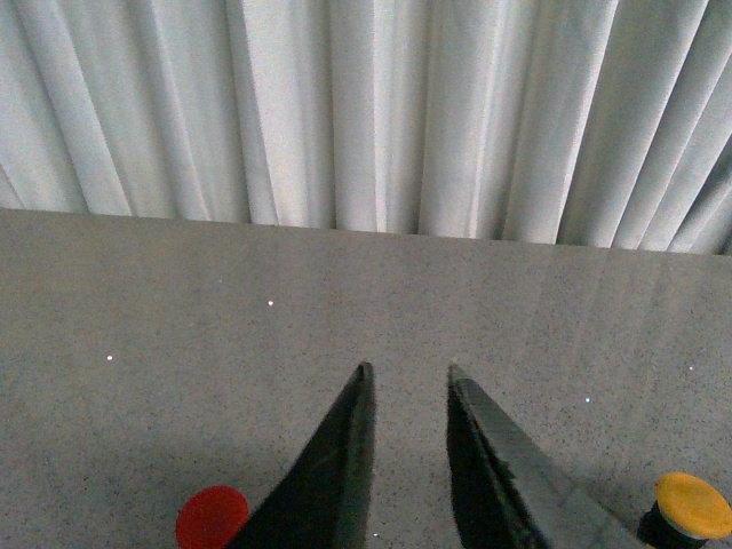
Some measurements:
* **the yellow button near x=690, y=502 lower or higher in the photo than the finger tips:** lower
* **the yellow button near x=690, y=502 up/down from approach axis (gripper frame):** down: 17 centimeters
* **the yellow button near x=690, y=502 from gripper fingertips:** 25 centimeters
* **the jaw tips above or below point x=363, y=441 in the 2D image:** above
